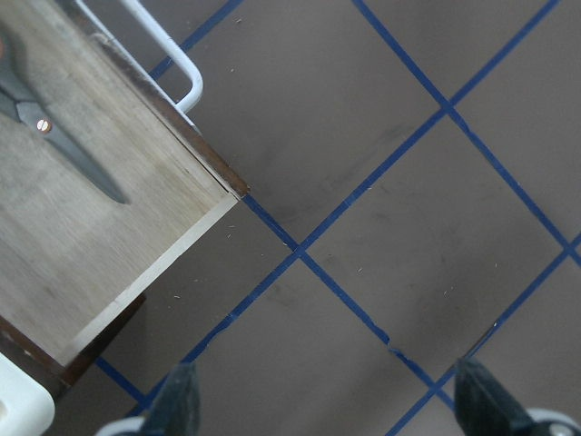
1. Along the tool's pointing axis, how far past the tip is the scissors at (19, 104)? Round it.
16 cm
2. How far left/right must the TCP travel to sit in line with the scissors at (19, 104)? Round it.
left: 22 cm
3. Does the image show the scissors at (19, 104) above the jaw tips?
yes
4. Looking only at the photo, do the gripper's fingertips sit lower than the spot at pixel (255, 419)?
no
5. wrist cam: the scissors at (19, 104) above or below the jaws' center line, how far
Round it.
up: 13 cm
